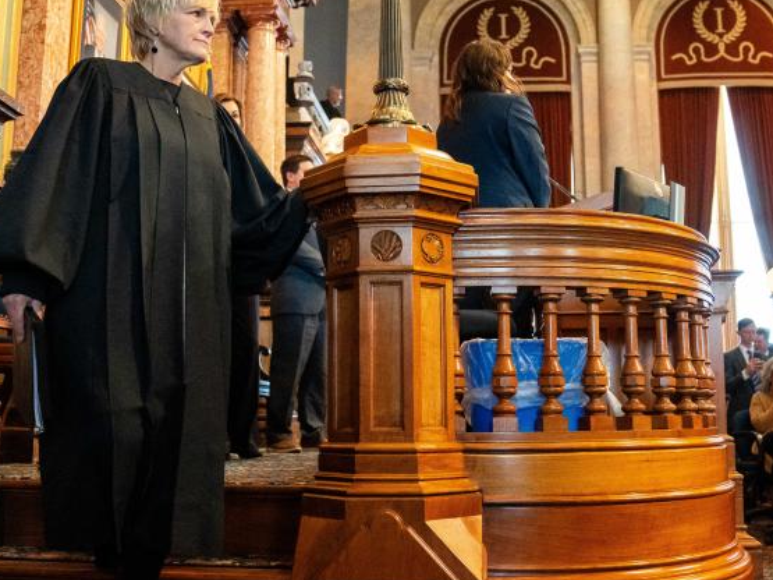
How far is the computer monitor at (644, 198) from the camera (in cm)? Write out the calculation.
Opposite edges: (613, 188), (685, 201)
Physical size ≈ 23.0 cm
Size in pixels = √((685 − 613)² + (201 − 188)²) = 73 px
Focal length ≈ 950 px
Distance = focal length × physical size / size in pixels = 950 × 23.0 / 73 = 299.3 cm
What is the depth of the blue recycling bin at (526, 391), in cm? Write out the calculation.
Opposite edges: (464, 397), (586, 397)
Physical size ≈ 33.8 cm
Size in pixels = 586 − 464 = 122 px
Distance = focal length × physical size / size in pixels = 950 × 33.8 / 122 = 263.2 cm
